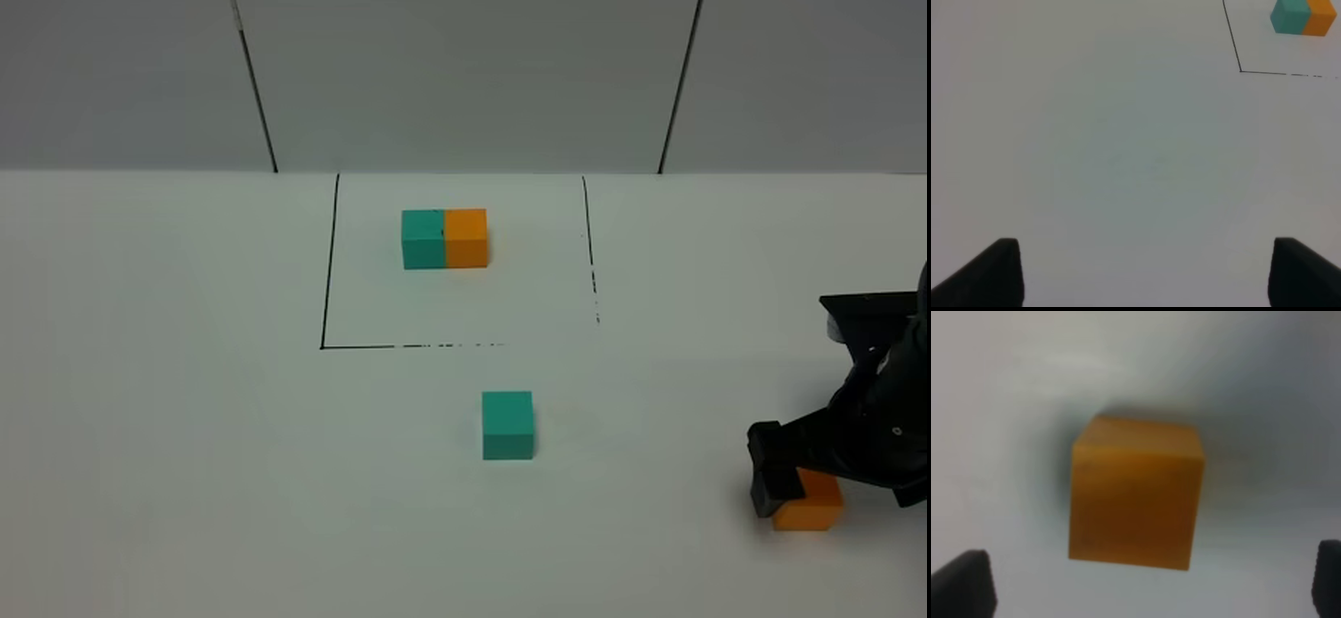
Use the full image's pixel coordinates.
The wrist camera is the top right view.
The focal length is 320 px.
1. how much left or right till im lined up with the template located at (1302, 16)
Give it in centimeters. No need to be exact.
Right by 20 centimeters.
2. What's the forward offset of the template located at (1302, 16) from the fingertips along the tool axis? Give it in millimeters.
319 millimeters.
